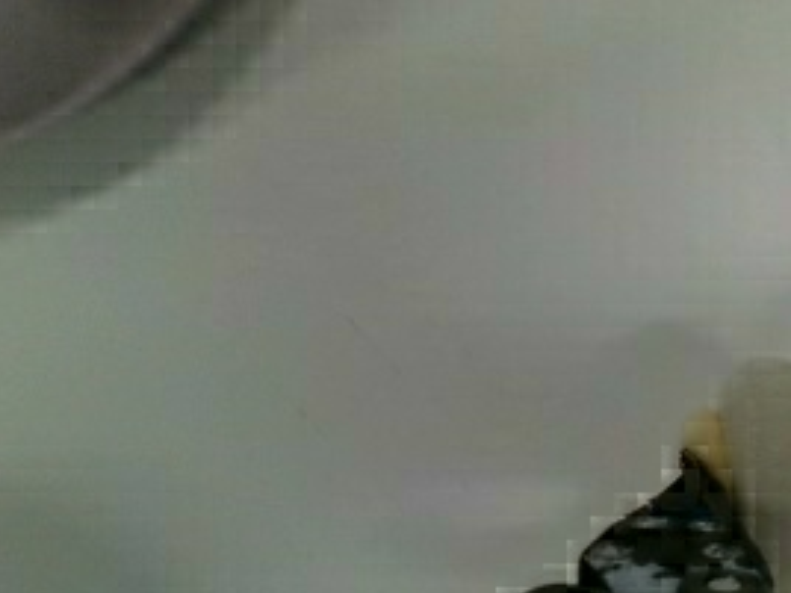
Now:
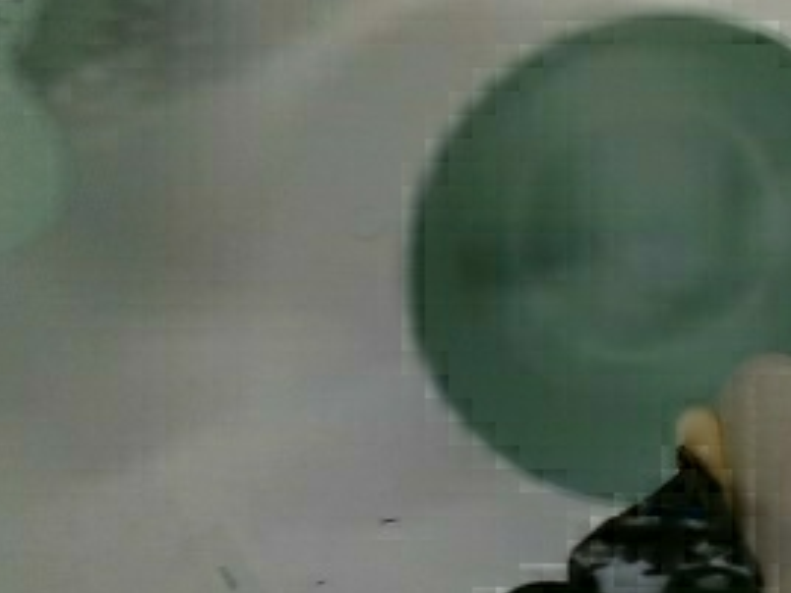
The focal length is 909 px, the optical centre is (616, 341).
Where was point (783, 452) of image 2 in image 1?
moved
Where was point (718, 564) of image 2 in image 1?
on the gripper
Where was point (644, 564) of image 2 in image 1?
on the gripper
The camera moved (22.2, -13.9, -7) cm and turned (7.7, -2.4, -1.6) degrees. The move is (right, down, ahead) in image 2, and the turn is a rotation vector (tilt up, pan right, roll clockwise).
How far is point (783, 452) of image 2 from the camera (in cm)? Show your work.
Same point in image 1: it moved, so can't triangulate
Estimated depth ≈ 17.0 cm
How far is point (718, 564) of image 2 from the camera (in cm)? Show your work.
Same point in image 1: it moves with the camera, so can't triangulate
Estimated depth ≈ 12.1 cm
